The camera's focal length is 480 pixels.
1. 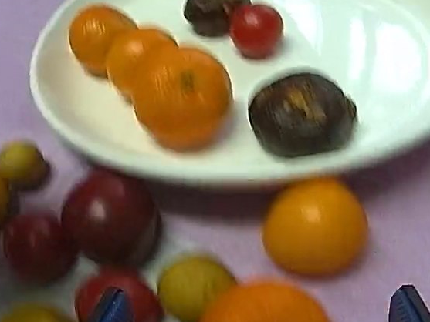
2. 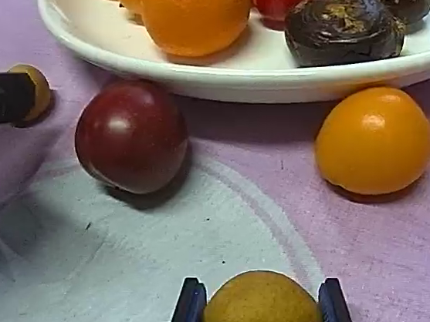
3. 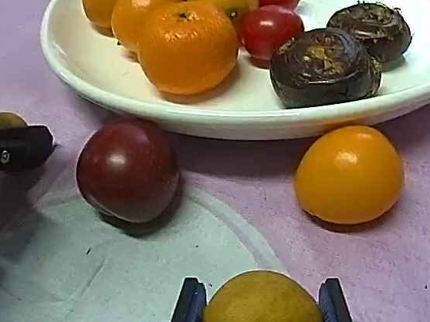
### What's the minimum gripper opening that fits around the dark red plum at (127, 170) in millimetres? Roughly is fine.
39 millimeters

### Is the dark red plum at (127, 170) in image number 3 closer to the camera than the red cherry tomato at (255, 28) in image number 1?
yes

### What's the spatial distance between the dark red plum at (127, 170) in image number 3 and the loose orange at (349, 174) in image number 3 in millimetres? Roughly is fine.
76 millimeters

